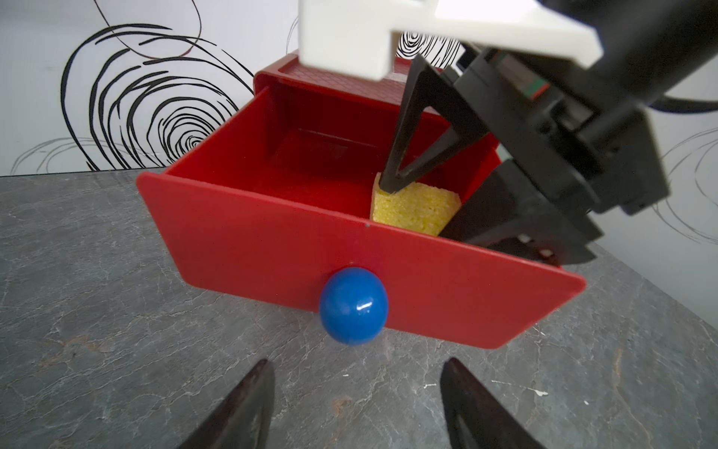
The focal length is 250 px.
How far should the jaws open to grab the blue knob at (352, 303)? I need it in cm. No need to be exact. Answer in JSON.
Answer: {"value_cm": 3}
